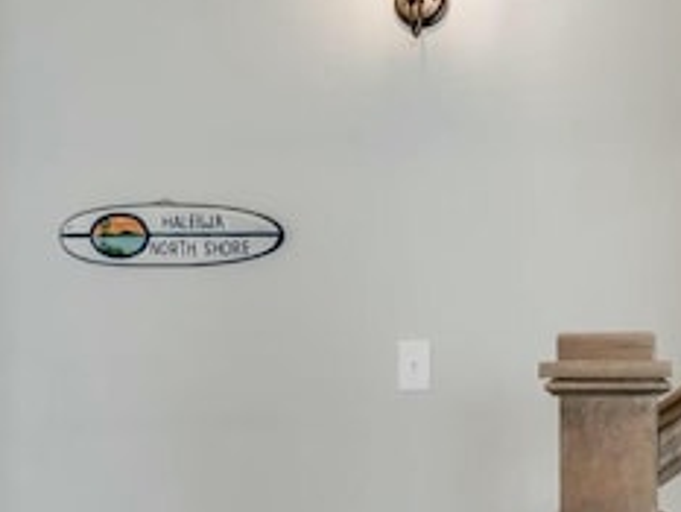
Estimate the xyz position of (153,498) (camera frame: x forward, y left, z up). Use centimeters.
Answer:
(255, 47, -61)

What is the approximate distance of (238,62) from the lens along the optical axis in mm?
2602

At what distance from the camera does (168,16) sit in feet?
8.73

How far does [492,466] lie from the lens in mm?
2339

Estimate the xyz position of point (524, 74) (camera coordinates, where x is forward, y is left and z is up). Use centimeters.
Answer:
(242, -43, 42)

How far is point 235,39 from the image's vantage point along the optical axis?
2.61m

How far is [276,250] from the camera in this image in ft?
8.28

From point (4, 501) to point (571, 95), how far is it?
1744 mm

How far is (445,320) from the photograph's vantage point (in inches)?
94.7

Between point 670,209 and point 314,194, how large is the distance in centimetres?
84

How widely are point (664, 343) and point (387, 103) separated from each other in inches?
34.2

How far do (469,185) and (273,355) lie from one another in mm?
628

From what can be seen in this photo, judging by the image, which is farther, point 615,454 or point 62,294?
point 62,294

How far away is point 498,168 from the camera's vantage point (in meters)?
2.41

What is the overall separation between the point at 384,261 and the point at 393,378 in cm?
28

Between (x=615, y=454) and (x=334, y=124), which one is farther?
(x=334, y=124)

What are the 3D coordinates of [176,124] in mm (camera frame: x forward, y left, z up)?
(2629, 401, 318)

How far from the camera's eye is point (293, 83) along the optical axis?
256cm

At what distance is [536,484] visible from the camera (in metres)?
2.31

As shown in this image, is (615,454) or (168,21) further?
(168,21)

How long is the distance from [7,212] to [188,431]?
0.75 metres
